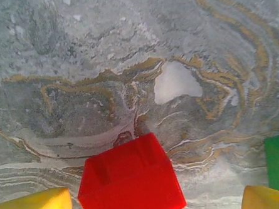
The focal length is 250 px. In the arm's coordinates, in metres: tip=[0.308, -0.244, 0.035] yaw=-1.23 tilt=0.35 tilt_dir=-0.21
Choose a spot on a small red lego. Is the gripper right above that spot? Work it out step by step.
Small red lego: at (132, 188)
Spot straight below the gripper: (155, 201)
Offset right in the image: about -0.009 m
Offset up in the image: about 0.011 m
Image right, in the arm's axes = (cos(yaw), sin(yaw)) = (cos(-1.23), sin(-1.23)) = (0.334, -0.942)
Image up, in the arm's axes = (-sin(yaw), cos(yaw)) = (0.942, 0.334)
Move = offset right * image right + offset up * image up = -0.009 * (0.334, -0.942) + 0.011 * (0.942, 0.334) = (0.007, 0.012) m
New position = tip + move = (0.308, -0.244) + (0.007, 0.012) = (0.315, -0.232) m
Distance to move = sqrt(0.007^2 + 0.012^2) = 0.014 m
Lined up (within 0.02 m)? 0.014 < 0.02, so yes
